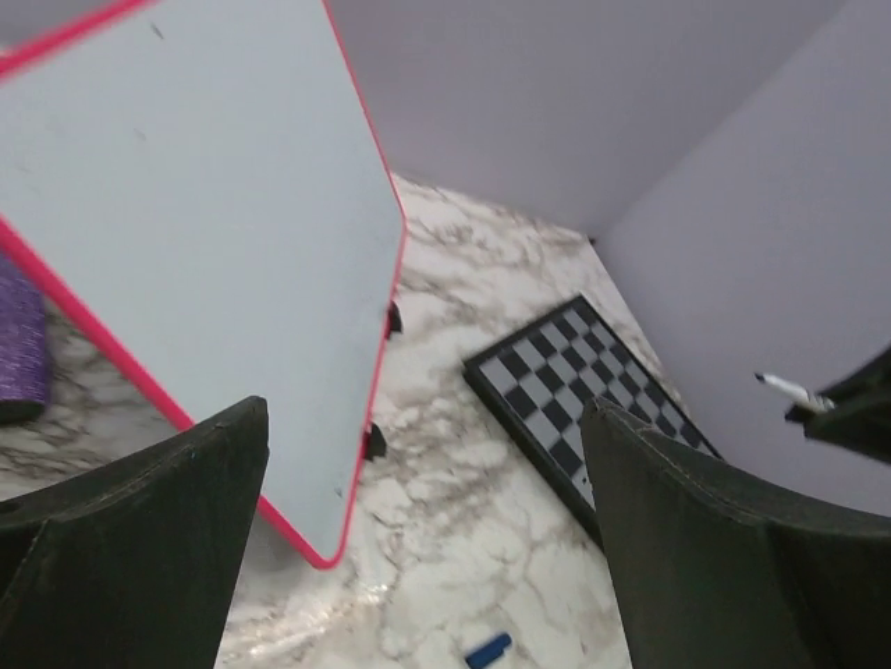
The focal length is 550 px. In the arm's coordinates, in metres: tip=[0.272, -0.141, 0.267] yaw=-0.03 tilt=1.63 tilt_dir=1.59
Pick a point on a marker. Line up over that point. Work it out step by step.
Marker: at (815, 403)
Going straight down, the gripper lands at: (190, 641)
Error right in the image ≈ 0.274 m
Error up in the image ≈ 0.115 m
Image right, in the arm's axes = (cos(yaw), sin(yaw)) = (cos(-0.03), sin(-0.03)) = (1.000, -0.030)
Image up, in the arm's axes = (-sin(yaw), cos(yaw)) = (0.030, 1.000)
Move = error right × image right + error up × image up = 0.274 × (1.000, -0.030) + 0.115 × (0.030, 1.000) = (0.277, 0.107) m
Goal = tip + move = (0.272, -0.141) + (0.277, 0.107) = (0.549, -0.034) m
Length of the move = √(0.277² + 0.107²) = 0.297 m
Lined up before moving (within 0.02 m)? 0.297 ≥ 0.02, so no
